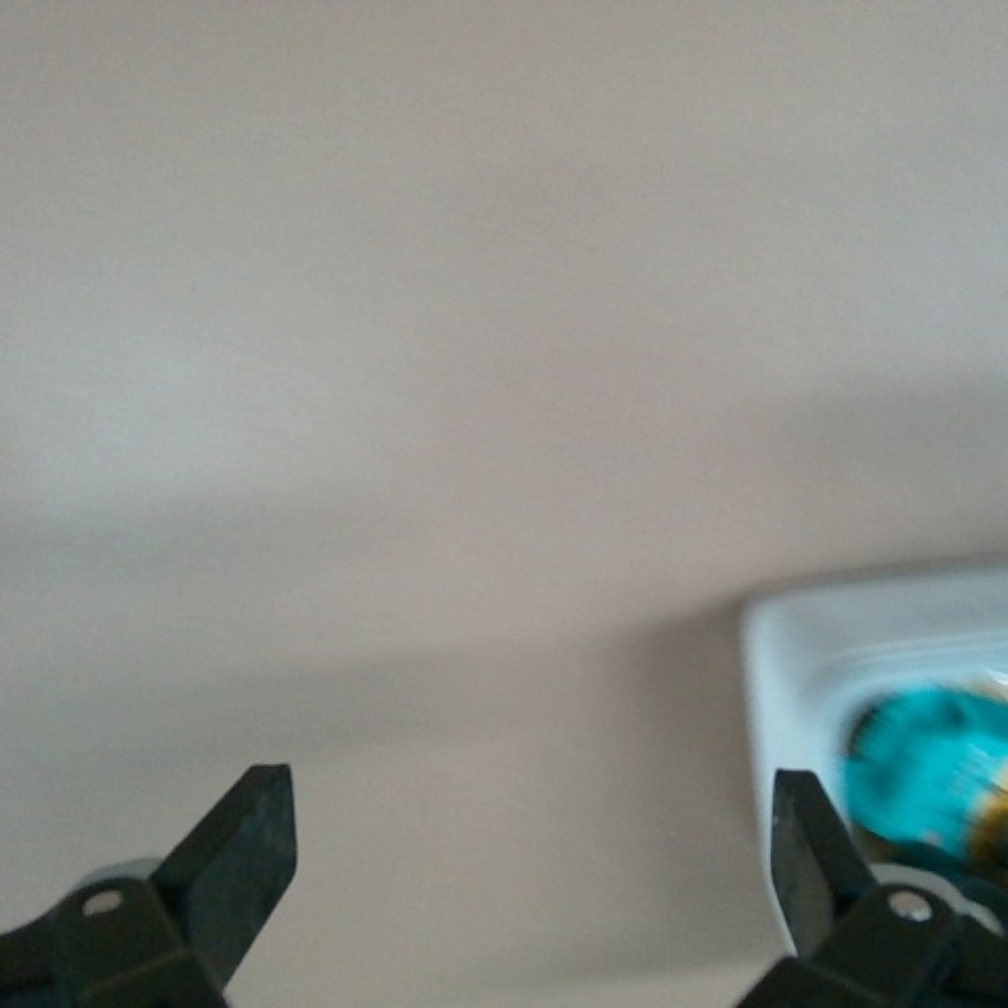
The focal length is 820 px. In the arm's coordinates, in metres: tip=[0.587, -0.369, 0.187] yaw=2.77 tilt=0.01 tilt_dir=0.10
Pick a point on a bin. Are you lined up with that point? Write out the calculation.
Bin: at (954, 622)
Where the gripper would land: (563, 616)
Gap right in the image: about 0.134 m
Gap up in the image: about 0.014 m
Image right, in the arm's axes = (cos(yaw), sin(yaw)) = (cos(2.77), sin(2.77)) = (-0.932, 0.363)
Image up, in the arm's axes = (-sin(yaw), cos(yaw)) = (-0.363, -0.932)
Move = gap right * image right + gap up * image up = 0.134 * (-0.932, 0.363) + 0.014 * (-0.363, -0.932) = (-0.130, 0.036) m
Target = tip + move = (0.587, -0.369) + (-0.130, 0.036) = (0.457, -0.333) m
Length of the move = sqrt((-0.130)^2 + 0.036^2) = 0.135 m
Lined up (within 0.02 m)? 0.135 >= 0.02, so no
